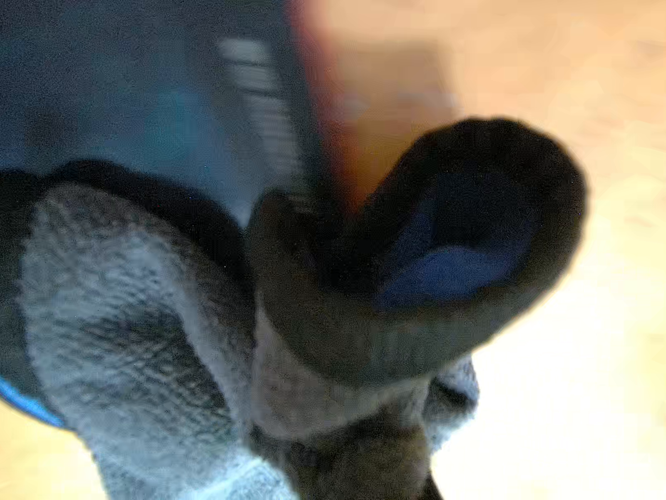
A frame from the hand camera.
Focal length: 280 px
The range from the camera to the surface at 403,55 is six centimetres.
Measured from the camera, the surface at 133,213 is eight centimetres away.
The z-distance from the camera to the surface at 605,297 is nine centimetres.
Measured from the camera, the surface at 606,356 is nine centimetres away.
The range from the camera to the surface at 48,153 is seven centimetres.
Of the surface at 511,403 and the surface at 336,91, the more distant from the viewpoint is the surface at 511,403.
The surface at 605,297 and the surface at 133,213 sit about fifteen centimetres from each other.
